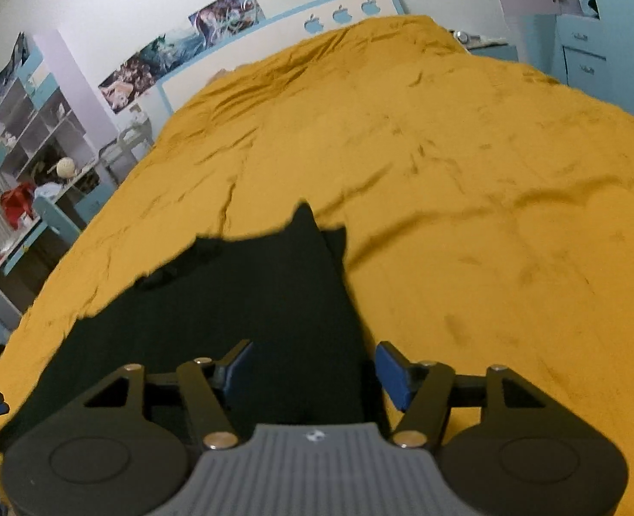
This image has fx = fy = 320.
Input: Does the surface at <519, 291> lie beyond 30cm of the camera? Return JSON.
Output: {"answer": false}
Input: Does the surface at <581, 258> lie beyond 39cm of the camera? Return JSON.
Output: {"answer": false}
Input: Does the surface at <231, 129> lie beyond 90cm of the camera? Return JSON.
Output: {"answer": true}
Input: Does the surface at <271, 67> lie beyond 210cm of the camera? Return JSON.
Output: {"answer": false}
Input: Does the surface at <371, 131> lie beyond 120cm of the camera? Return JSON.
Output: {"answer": false}
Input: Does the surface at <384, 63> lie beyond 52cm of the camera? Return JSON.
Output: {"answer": true}
